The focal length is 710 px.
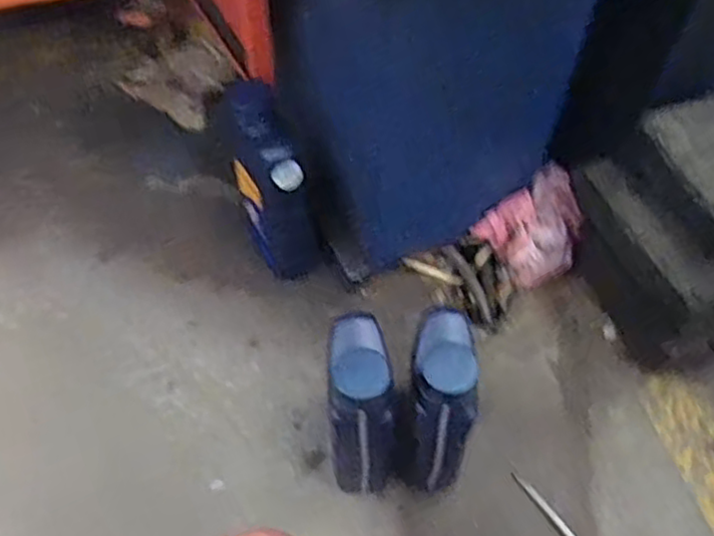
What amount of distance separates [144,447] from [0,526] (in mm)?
157

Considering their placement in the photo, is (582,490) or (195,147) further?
(195,147)

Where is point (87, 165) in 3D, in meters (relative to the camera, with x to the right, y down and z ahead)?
(-0.368, -0.141, 0.973)

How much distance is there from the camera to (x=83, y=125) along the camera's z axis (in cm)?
100.8

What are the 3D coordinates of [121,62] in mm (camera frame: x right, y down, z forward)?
(-354, -308, 1070)

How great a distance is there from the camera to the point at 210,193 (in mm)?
982

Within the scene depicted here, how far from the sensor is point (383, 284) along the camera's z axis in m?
0.884

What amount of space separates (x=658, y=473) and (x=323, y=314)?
0.410 metres

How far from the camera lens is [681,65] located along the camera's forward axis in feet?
2.231

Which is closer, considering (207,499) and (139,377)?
(207,499)

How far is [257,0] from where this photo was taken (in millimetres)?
708

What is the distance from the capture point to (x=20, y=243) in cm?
89.4

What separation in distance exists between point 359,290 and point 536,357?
0.225 metres

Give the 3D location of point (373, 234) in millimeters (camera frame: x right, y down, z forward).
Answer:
(21, -42, 890)

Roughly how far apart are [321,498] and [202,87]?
2.047 feet

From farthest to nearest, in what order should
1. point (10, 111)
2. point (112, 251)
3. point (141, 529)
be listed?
point (10, 111), point (112, 251), point (141, 529)

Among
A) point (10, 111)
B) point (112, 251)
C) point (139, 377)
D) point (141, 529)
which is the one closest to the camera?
point (141, 529)

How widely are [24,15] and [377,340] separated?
2.701 feet

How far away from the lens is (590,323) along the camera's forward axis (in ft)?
2.840

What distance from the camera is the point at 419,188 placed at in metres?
0.886

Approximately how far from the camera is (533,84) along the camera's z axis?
30.64 inches

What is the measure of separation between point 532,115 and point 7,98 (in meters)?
0.728

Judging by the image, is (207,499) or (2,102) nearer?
(207,499)
